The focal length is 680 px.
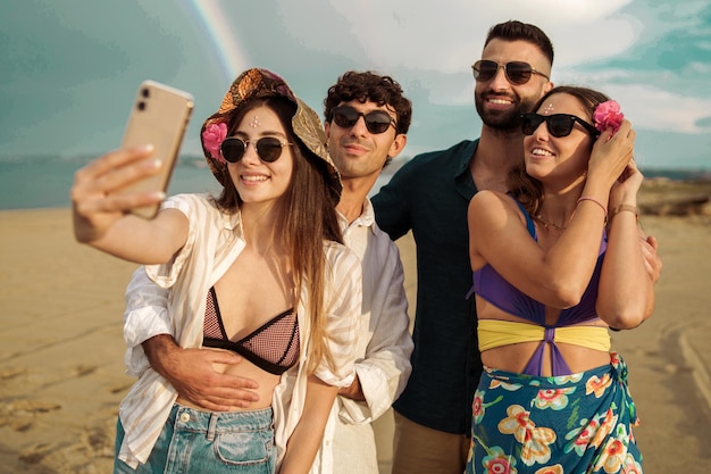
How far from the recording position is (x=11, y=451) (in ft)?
19.1

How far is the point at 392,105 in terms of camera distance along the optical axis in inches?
147

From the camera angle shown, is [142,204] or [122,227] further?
[122,227]

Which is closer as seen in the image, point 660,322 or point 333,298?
point 333,298

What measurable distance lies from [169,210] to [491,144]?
1961 millimetres

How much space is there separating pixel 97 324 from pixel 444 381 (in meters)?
8.13

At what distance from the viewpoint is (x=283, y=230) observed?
9.39 ft

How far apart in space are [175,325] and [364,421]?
3.31 ft

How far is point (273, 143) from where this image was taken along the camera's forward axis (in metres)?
2.76

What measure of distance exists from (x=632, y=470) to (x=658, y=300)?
10.8 m

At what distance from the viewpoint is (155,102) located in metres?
1.61

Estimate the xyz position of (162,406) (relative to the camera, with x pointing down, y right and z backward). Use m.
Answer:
(0.64, -0.73, -2.59)

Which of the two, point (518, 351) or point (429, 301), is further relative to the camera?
point (429, 301)

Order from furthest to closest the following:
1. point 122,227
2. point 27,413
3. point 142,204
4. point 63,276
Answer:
point 63,276
point 27,413
point 122,227
point 142,204

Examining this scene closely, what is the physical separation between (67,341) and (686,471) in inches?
305

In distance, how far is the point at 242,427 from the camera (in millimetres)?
2582

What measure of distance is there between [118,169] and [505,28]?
2843mm

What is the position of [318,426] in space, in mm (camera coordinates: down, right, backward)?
(750, -146, -2701)

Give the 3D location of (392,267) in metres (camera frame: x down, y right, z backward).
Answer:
(0.15, 0.18, -3.40)

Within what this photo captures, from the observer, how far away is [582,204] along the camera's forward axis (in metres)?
2.62

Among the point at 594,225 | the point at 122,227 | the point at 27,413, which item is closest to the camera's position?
the point at 122,227

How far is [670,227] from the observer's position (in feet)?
72.3

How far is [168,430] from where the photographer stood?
257 centimetres
